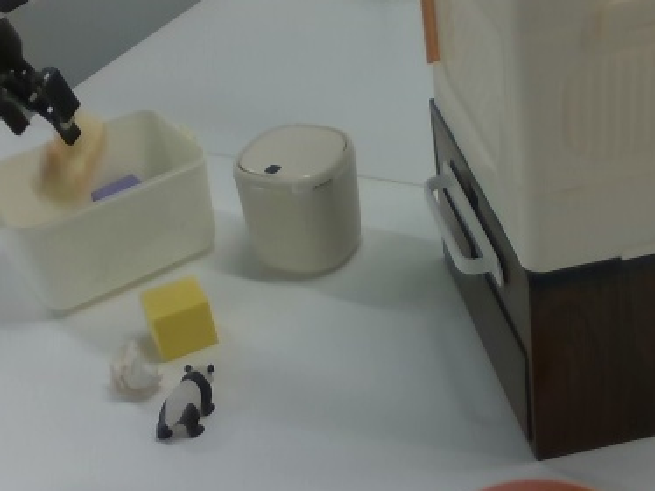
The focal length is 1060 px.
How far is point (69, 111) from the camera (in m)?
1.139
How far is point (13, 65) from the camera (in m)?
1.098
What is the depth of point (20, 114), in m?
1.216
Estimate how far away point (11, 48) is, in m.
1.091
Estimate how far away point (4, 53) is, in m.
1.085
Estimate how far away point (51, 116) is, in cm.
114.5
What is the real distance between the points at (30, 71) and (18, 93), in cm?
3.0
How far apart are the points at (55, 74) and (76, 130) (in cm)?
8.8
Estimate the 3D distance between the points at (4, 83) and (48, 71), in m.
0.055
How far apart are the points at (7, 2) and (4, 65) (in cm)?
7.3
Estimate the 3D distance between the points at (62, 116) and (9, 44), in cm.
9.2
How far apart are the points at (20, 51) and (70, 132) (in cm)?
10.9
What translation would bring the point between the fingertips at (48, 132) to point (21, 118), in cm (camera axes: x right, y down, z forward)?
-3.3, -1.7, 1.0
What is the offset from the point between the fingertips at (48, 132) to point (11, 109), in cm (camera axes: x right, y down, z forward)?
-4.0, -2.5, -0.6
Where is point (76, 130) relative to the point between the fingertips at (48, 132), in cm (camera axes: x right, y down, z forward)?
3.9, 0.1, -2.9
